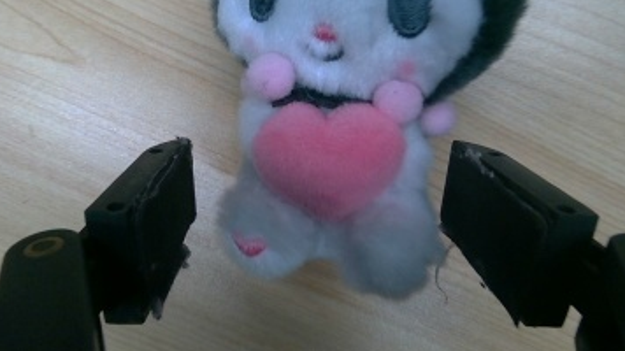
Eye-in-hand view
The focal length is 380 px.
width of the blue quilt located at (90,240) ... No blue quilt in this image.
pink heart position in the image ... (329,146)
